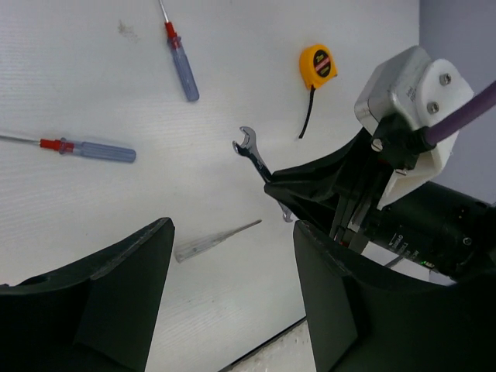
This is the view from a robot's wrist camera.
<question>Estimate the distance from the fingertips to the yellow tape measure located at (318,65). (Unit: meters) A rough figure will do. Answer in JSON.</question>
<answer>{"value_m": 0.37}</answer>
